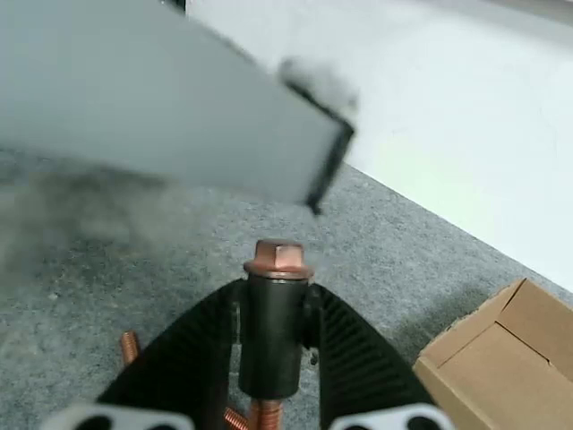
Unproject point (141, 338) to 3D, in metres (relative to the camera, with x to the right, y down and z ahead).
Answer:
(-0.102, 0.080, 0.265)

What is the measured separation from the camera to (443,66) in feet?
1.42

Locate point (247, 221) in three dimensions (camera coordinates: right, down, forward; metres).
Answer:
(-0.048, 0.006, 0.395)

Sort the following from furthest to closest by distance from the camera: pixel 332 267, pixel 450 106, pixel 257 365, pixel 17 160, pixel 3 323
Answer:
pixel 450 106
pixel 17 160
pixel 332 267
pixel 3 323
pixel 257 365

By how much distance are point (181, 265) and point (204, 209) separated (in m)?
0.09

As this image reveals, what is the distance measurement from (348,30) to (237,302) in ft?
1.52

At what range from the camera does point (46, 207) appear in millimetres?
350

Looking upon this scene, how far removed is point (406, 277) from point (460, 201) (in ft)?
0.47

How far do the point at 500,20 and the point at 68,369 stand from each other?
0.45 m

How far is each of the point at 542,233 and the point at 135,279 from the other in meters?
0.39

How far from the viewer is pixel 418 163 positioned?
48.7cm

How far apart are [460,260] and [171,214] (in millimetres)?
295

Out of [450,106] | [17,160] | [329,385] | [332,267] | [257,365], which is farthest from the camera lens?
[450,106]

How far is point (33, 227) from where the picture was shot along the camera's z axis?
0.33m

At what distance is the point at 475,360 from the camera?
31.1cm

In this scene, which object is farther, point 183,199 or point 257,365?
point 183,199

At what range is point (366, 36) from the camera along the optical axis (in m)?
0.48

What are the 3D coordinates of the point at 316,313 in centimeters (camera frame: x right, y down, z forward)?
(0.6, 2.7, 11.0)

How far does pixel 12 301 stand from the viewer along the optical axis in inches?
10.51

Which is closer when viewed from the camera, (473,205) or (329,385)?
(329,385)

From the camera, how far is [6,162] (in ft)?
1.28

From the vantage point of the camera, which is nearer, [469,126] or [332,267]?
[332,267]

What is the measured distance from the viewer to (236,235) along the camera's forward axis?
0.37 m
